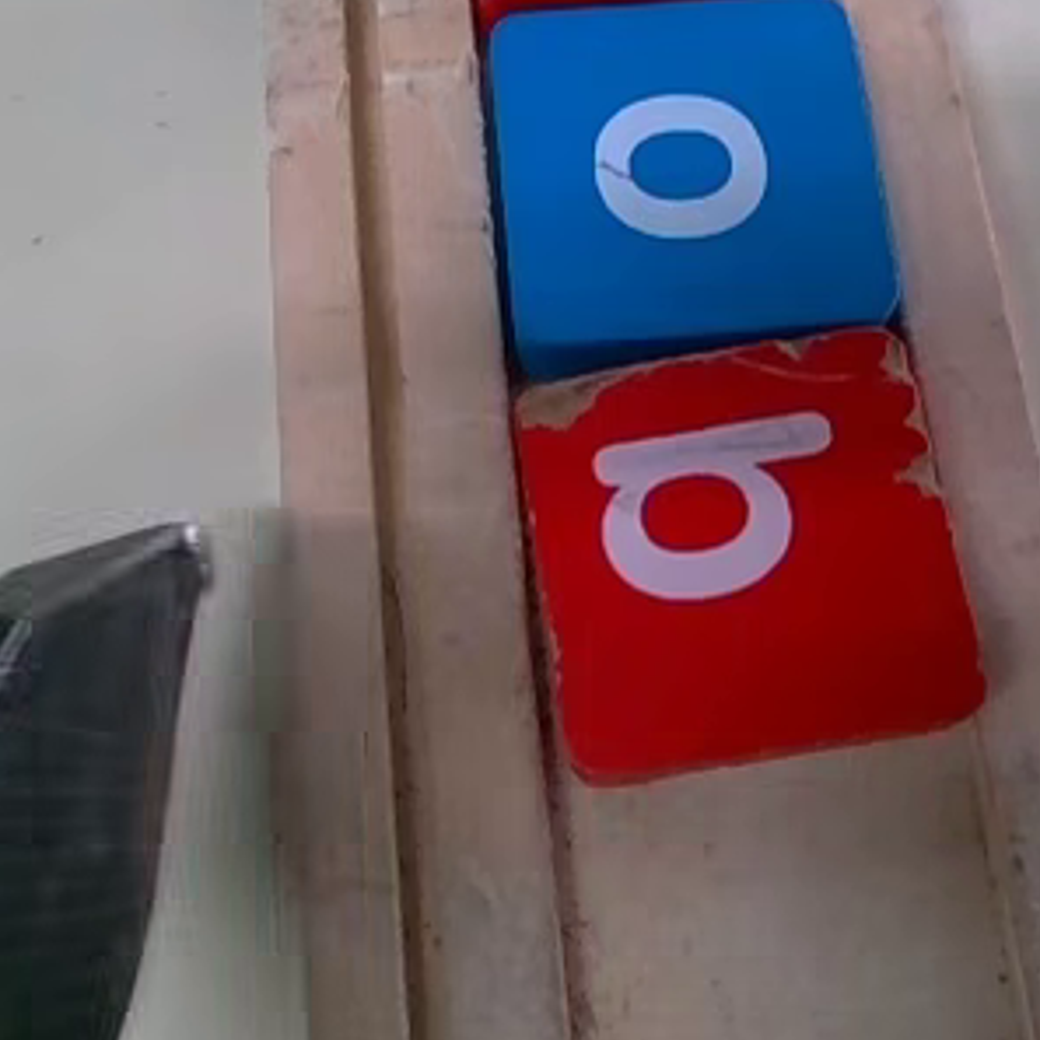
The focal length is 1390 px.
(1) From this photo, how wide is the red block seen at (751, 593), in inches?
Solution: About 1.2 in
